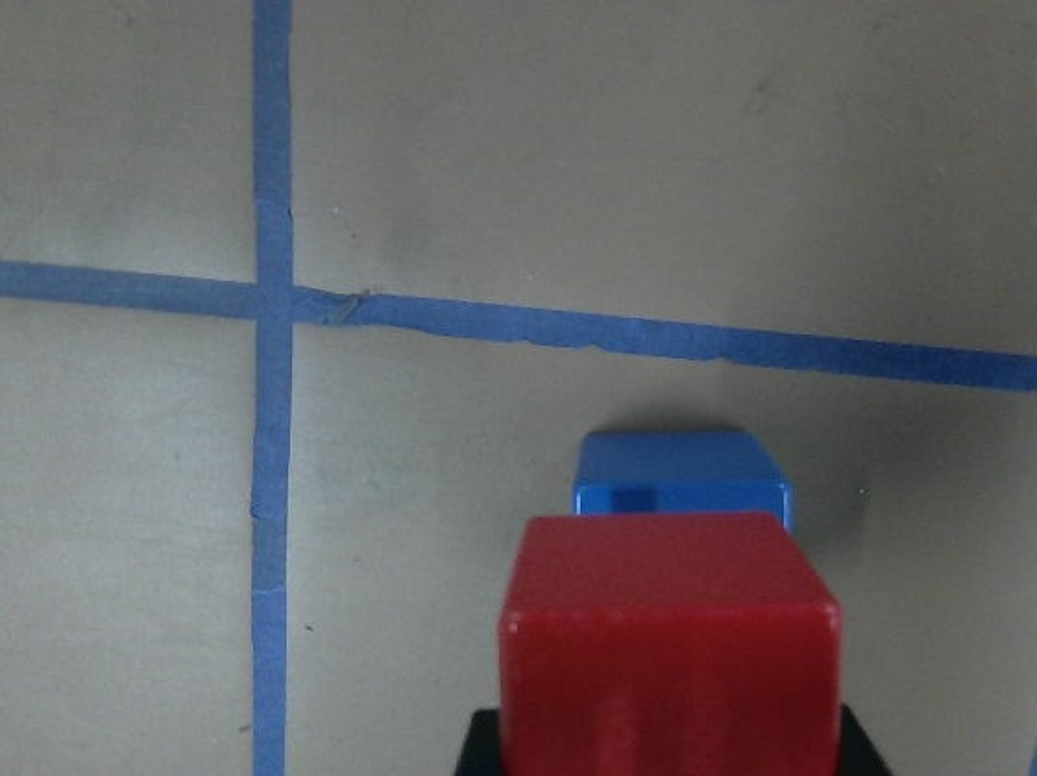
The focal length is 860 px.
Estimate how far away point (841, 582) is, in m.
0.25
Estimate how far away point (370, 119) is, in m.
0.22
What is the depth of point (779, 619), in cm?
12.7
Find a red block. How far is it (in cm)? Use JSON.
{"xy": [671, 638], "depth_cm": 12.7}
